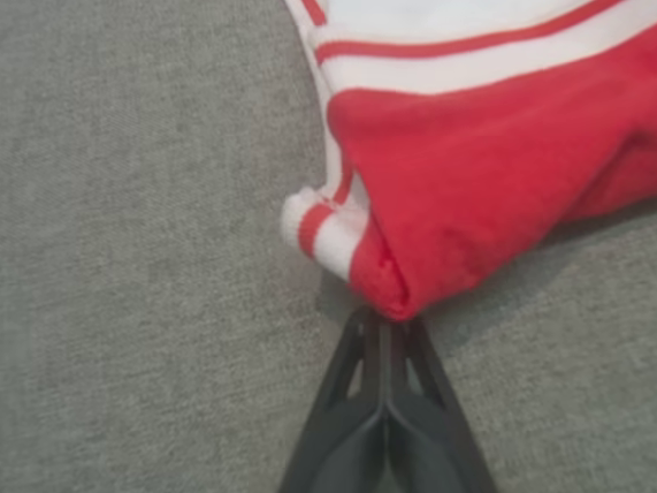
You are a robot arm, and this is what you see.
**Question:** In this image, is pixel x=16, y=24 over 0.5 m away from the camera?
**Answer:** no

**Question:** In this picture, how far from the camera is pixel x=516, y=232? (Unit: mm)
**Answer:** 104 mm

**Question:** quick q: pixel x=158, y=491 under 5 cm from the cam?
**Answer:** no

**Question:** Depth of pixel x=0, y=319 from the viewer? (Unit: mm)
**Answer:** 132 mm

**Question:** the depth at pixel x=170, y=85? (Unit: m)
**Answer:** 0.159 m

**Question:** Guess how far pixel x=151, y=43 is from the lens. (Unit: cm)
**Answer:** 17.0 cm

